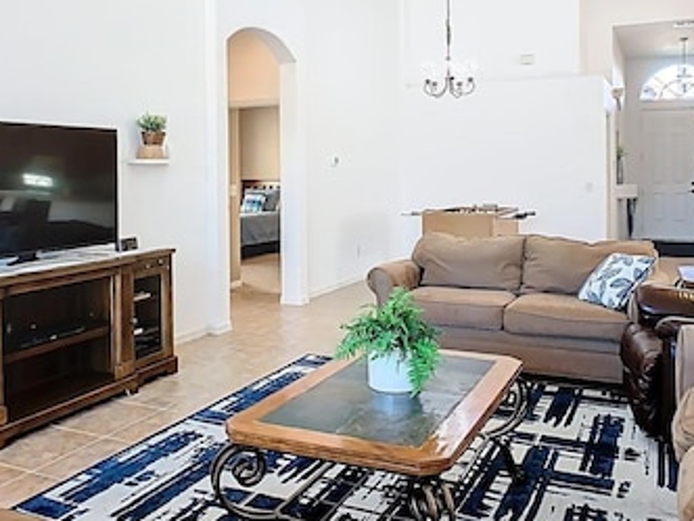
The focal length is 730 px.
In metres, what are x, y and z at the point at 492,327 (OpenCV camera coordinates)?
(0.90, 0.40, 4.69)

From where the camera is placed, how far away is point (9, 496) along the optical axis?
299 cm

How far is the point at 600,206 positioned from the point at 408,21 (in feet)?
11.0

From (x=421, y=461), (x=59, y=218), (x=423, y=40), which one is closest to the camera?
(x=421, y=461)

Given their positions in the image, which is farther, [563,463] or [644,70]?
[644,70]

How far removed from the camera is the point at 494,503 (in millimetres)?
2979

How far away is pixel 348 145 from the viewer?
26.5 ft

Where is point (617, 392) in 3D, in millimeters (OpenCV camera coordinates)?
(1549, 739, 4418)

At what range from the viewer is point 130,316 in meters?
4.31

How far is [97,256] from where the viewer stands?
427cm

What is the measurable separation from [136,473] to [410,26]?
760 centimetres

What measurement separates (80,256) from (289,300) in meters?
3.07

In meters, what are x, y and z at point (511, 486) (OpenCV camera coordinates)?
(0.66, 0.90, 3.13)

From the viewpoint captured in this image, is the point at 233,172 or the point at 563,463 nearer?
the point at 563,463

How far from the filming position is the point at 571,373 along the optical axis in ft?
14.8

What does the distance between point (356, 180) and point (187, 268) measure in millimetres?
3203

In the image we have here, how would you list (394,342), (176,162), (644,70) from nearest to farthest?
1. (394,342)
2. (176,162)
3. (644,70)

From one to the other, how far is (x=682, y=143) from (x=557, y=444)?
423 inches

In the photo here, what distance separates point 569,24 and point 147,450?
7.36 m

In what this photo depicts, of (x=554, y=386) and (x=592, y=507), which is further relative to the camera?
(x=554, y=386)

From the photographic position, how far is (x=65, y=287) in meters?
4.04

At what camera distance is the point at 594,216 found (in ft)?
29.2

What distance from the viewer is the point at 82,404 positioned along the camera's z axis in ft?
13.1
